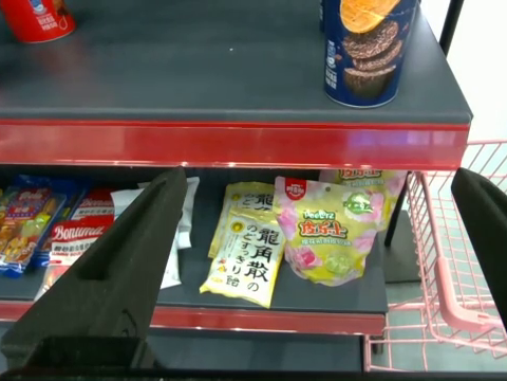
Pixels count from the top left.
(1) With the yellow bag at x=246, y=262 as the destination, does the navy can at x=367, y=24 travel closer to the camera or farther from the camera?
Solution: Farther.
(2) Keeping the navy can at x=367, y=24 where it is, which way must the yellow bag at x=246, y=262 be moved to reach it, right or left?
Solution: Right.
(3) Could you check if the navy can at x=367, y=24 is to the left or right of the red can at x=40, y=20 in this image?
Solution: Right.
